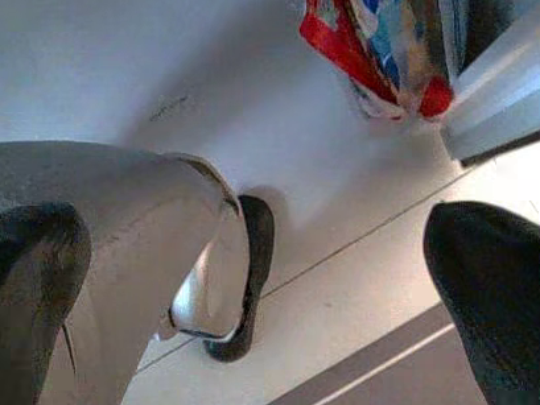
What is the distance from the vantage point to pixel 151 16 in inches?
24.92

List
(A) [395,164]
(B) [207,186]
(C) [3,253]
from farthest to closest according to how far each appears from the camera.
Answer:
1. (A) [395,164]
2. (B) [207,186]
3. (C) [3,253]

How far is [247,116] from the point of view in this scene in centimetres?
61.9

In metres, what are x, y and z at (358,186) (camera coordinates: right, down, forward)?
(0.100, -0.018, 0.611)

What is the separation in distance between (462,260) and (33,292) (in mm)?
70

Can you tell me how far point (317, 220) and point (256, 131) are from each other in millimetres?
125

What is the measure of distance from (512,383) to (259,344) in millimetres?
569

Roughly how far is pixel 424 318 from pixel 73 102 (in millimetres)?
488

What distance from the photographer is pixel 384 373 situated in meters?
0.627

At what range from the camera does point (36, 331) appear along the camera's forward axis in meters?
0.083

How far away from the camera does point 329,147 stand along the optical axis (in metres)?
0.613

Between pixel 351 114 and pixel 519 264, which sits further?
pixel 351 114

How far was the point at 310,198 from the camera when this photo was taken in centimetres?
61.5

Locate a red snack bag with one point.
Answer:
[347, 9]

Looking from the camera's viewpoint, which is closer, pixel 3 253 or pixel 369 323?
pixel 3 253

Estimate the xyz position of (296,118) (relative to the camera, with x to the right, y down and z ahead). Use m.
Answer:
(0.030, -0.097, 0.614)

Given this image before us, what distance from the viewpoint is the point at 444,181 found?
609 mm

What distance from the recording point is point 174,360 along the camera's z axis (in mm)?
641
